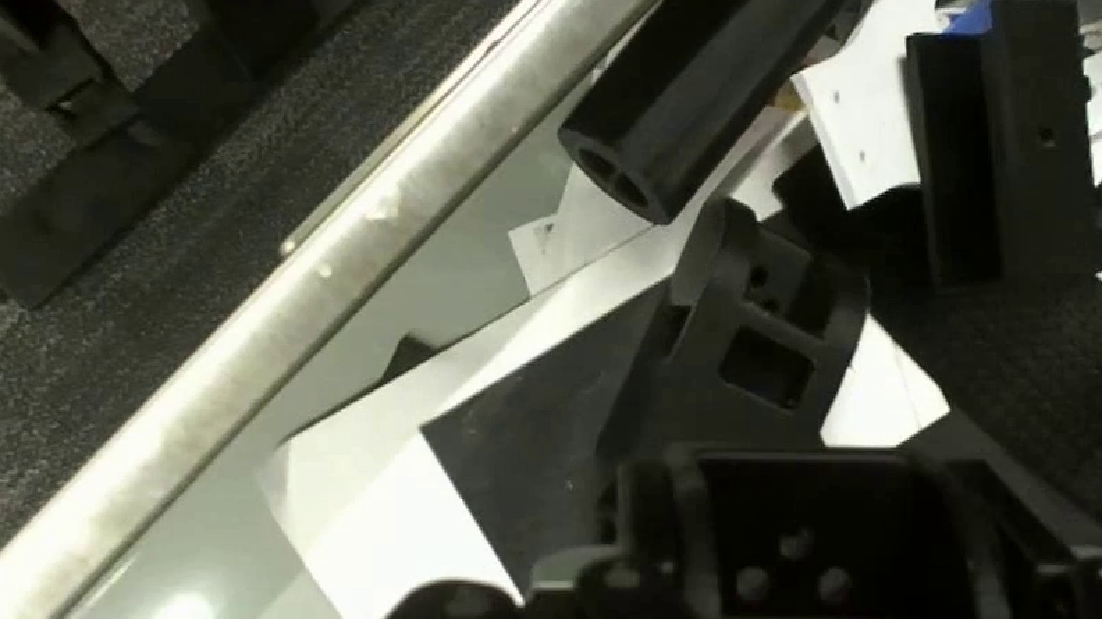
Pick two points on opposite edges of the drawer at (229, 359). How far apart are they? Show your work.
True span ≈ 1.7 cm
Edges: (208, 339), (270, 398)
Span in pixels = √((270 - 208)² + (398 - 339)²) = 86 px
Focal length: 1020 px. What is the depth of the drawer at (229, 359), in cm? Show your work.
Distance = focal length × true span / span in pixels = 1020 × 1.7 / 86 = 20.2 cm
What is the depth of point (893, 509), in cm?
15.6
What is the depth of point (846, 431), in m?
0.320
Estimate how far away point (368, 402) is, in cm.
28.4
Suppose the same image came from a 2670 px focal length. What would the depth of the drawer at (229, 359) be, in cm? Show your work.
Distance = focal length × true span / span in pixels = 2670 × 1.7 / 86 = 52.8 cm
